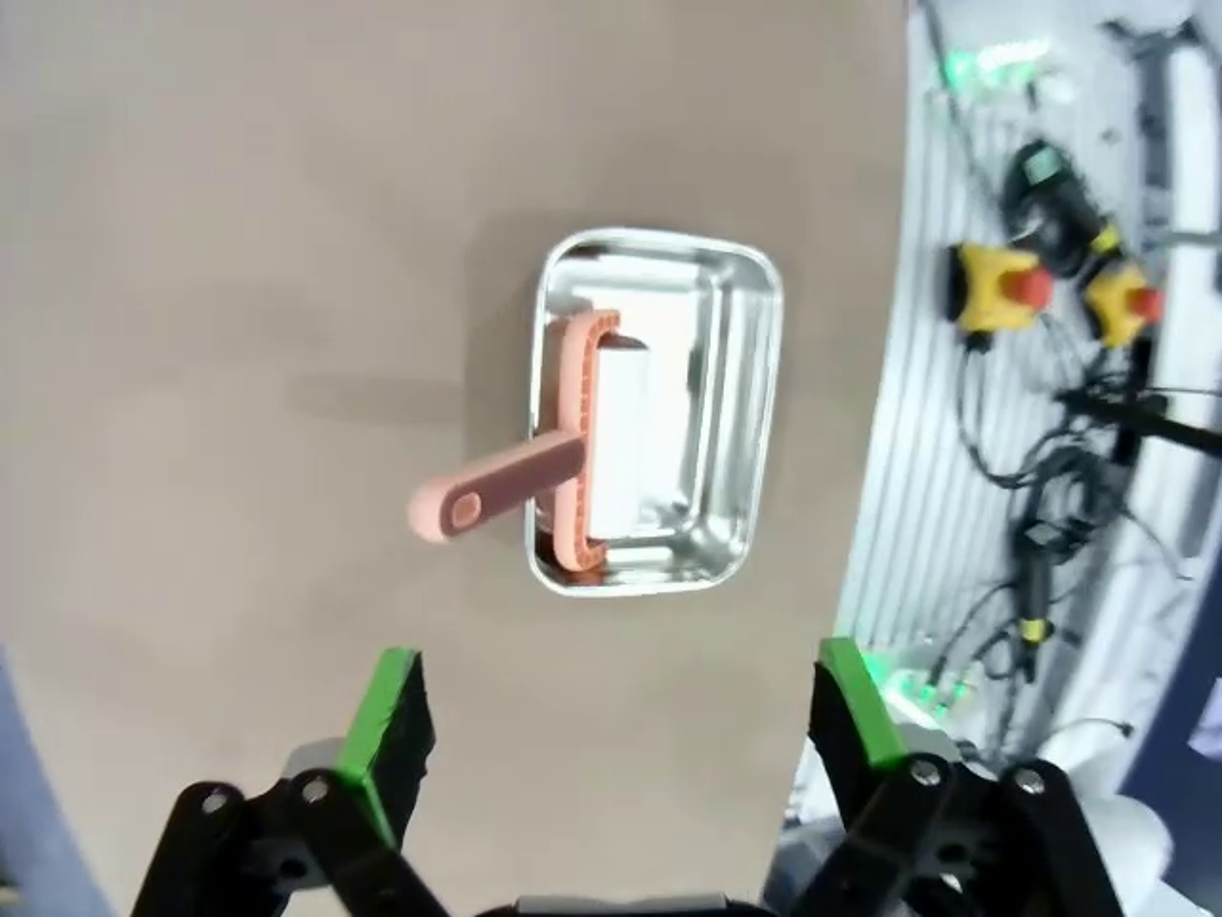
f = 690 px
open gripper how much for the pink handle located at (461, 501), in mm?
22 mm
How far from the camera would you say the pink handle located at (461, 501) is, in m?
0.245 m
